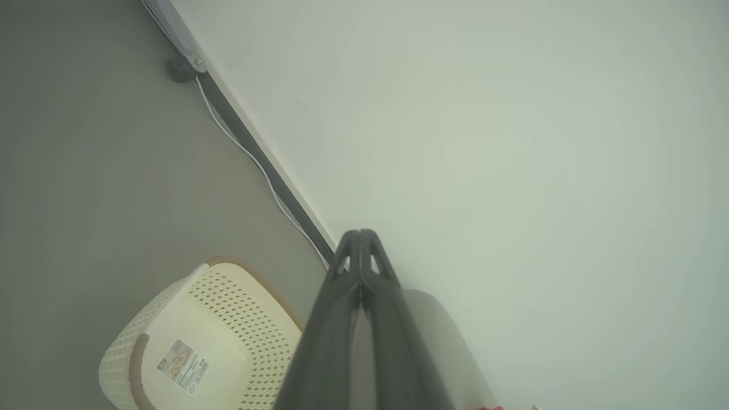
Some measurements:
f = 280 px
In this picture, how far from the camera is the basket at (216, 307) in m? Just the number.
0.501
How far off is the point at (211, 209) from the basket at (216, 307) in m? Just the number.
0.225
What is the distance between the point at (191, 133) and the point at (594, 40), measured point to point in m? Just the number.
0.878
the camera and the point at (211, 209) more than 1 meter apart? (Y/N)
N.
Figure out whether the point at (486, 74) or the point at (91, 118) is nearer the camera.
point at (91, 118)
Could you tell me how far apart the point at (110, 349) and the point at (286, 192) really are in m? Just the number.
0.566
